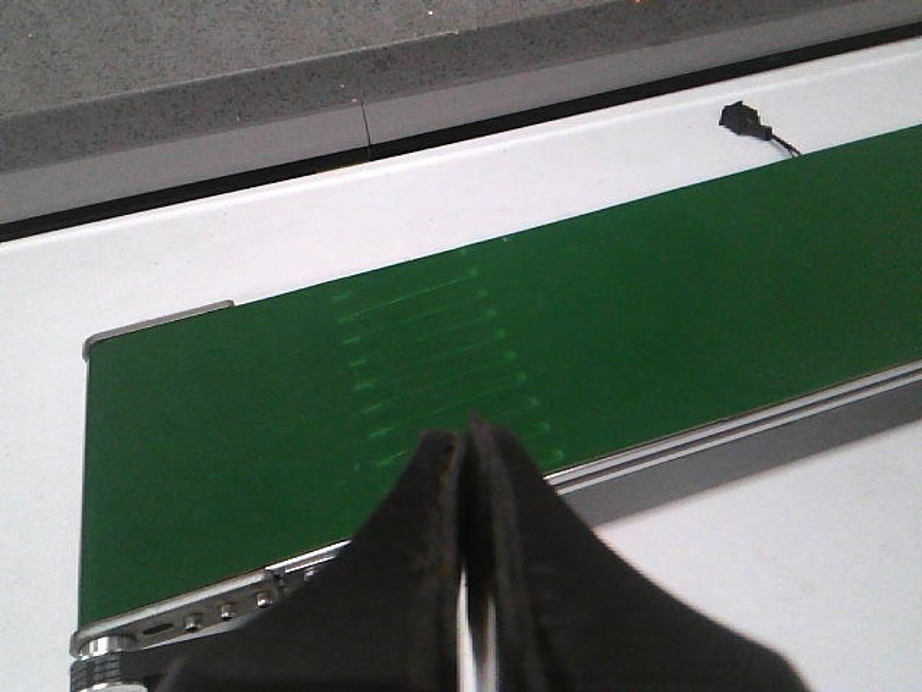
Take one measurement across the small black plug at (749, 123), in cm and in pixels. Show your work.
Real size ~ 4.3 cm
Endpoints: (723, 108), (771, 137)
Size in pixels = sqrt((771 - 723)**2 + (137 - 108)**2) = 56 px
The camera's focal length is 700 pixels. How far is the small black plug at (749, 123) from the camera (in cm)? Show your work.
Depth = focal length * real size / size in pixels = 700 * 4.3 / 56 = 53.8 cm
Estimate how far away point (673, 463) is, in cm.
34.1
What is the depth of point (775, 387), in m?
0.330
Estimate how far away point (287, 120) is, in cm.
52.1
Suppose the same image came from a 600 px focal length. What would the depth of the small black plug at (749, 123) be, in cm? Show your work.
Depth = focal length * real size / size in pixels = 600 * 4.3 / 56 = 46.1 cm
